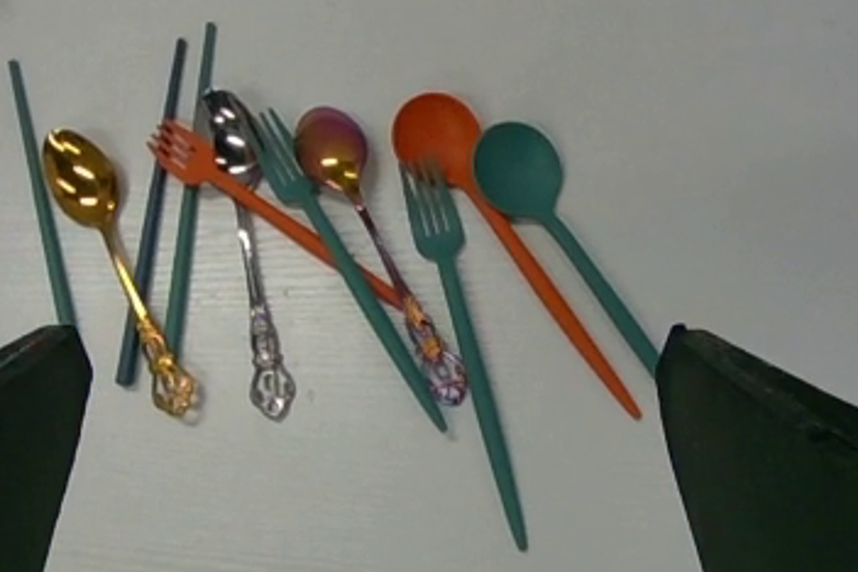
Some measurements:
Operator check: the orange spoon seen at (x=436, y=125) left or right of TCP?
right
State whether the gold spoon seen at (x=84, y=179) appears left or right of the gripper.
left
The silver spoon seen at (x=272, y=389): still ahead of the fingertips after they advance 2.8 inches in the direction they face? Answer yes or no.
yes
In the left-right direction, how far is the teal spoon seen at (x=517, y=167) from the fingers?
2.7 inches to the right
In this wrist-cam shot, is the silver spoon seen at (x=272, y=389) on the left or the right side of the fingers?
left
